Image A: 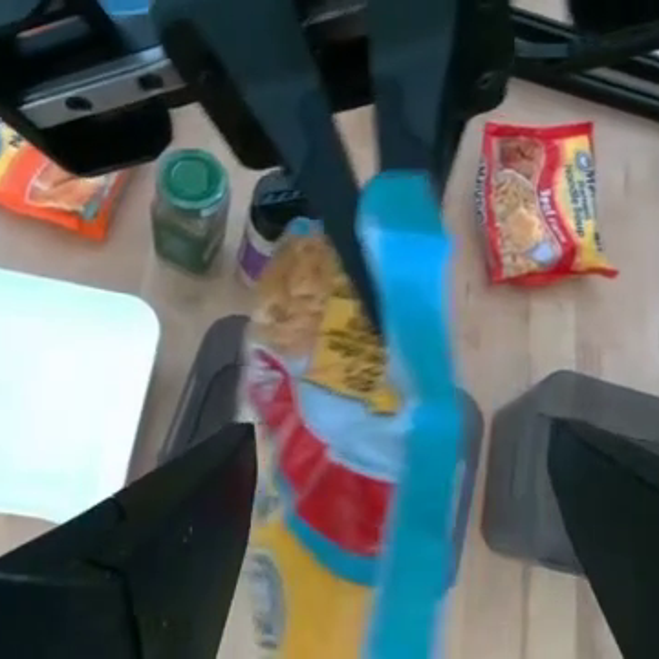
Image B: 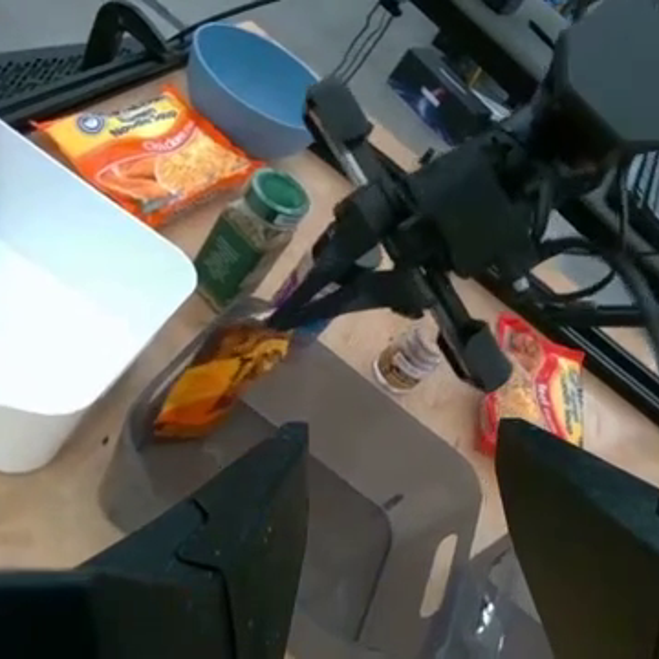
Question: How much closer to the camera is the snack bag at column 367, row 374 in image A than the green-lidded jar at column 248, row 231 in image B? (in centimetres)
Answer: 27.3 centimetres

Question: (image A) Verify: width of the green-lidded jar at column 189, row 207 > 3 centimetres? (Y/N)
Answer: Y

